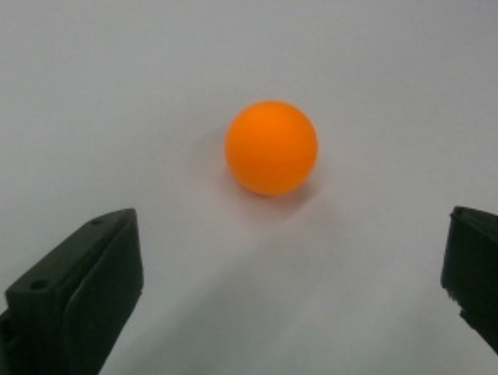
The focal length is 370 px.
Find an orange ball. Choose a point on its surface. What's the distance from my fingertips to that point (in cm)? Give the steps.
Where the fingertips would meet: pixel (287, 228), depth ≈ 11.4 cm
Orange ball: pixel (271, 139), depth ≈ 14.3 cm
Forward = object depth − fingertip depth = 14.3 − 11.4 = 2.9 cm
Right of the fingertips ≈ -0.3 cm
Down from the fingertips ≈ -3.2 cm
Distance = √(forward² + right² + down²) = √(2.9² + (-0.3)² + (-3.2)²) = 4.3 cm
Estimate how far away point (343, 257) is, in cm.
15.7
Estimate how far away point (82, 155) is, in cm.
16.6
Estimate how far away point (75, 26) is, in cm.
21.8
